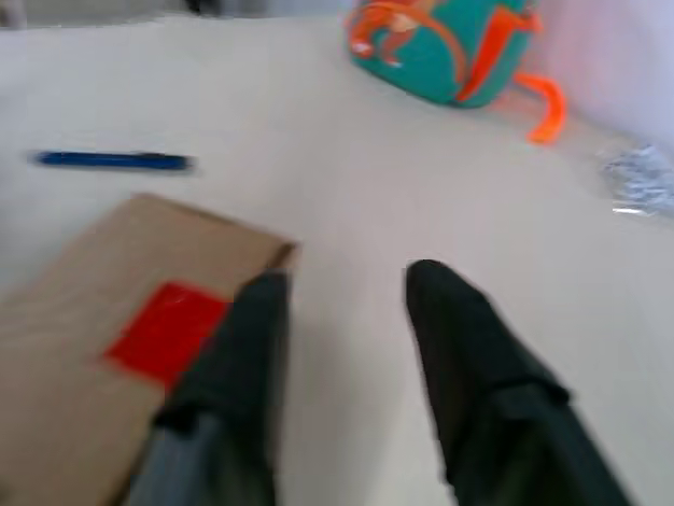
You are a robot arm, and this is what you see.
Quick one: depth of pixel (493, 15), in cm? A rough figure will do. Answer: Around 47 centimetres.
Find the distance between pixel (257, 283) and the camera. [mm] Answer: Approximately 83 millimetres.
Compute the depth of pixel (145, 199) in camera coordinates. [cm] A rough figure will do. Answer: Roughly 23 centimetres from the viewpoint.
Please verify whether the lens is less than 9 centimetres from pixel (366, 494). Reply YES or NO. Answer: NO
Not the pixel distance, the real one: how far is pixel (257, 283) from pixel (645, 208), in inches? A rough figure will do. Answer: I'd say 18 inches.
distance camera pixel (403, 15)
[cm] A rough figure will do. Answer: About 53 centimetres.
